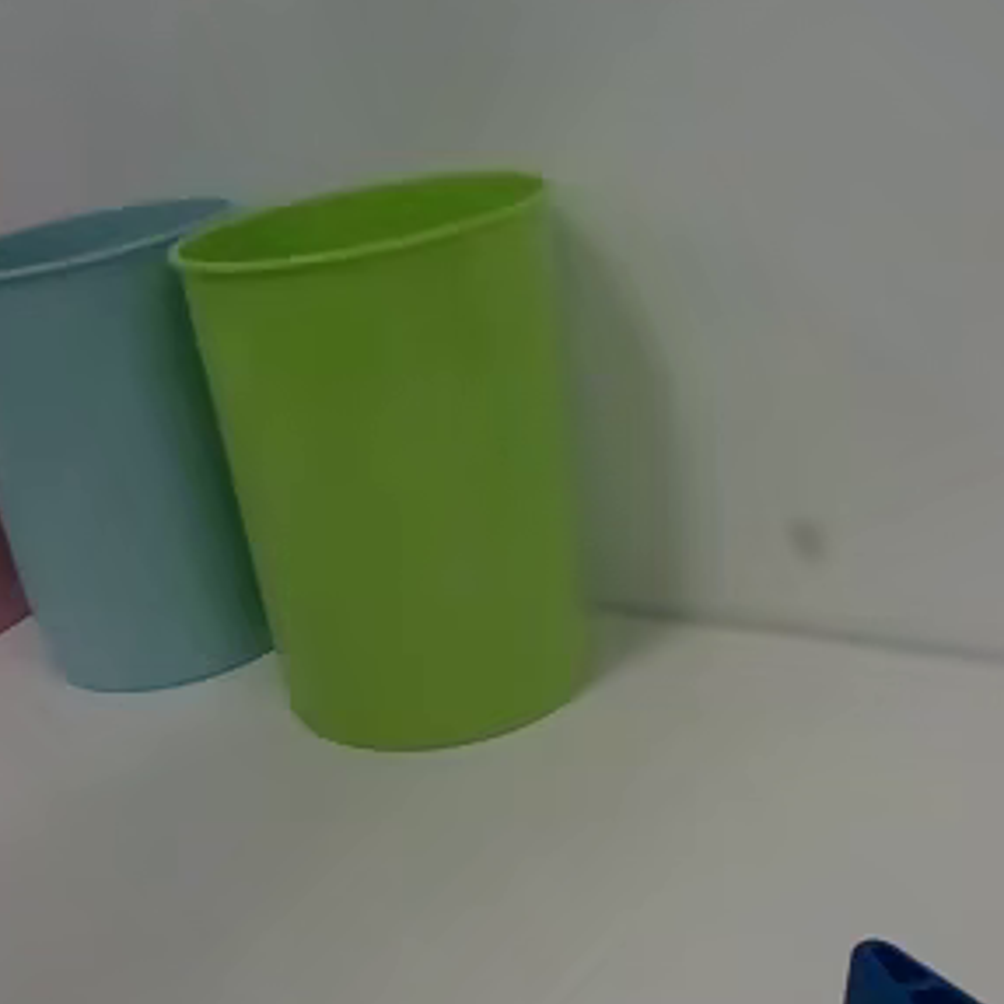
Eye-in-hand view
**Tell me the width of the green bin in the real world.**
136 millimeters

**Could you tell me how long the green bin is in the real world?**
248 millimeters

